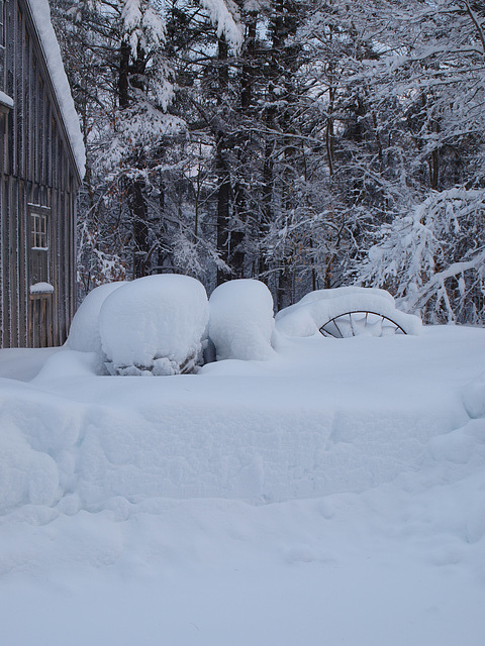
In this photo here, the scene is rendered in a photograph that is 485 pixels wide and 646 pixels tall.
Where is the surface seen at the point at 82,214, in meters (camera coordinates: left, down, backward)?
(4.64, -3.14, -16.53)

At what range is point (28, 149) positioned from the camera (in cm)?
861

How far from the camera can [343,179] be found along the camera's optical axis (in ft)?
56.6

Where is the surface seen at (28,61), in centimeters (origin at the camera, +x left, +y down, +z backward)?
(322, -395, -860)

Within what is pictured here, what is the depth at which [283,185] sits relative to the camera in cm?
1777

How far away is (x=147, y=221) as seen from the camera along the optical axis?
1619cm

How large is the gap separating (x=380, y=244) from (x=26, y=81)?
6.97 m

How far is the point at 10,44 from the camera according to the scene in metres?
8.15

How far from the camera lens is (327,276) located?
15383 millimetres

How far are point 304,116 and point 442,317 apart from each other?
847 centimetres

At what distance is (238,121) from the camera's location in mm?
16062

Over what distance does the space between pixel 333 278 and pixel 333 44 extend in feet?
20.5

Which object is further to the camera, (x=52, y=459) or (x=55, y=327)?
(x=55, y=327)

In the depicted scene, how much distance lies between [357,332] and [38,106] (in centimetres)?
601

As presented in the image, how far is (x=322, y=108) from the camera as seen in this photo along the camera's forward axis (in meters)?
16.1

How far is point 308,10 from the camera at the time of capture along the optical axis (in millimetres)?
15867

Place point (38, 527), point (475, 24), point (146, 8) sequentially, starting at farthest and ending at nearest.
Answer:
1. point (146, 8)
2. point (475, 24)
3. point (38, 527)

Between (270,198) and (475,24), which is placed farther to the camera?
(270,198)

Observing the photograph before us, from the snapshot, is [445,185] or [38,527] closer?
[38,527]

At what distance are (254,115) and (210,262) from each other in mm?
5198

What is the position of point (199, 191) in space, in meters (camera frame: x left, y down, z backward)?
(1.41, -4.32, -18.72)

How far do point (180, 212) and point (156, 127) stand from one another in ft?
19.3

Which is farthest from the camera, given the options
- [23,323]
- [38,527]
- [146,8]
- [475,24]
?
[146,8]
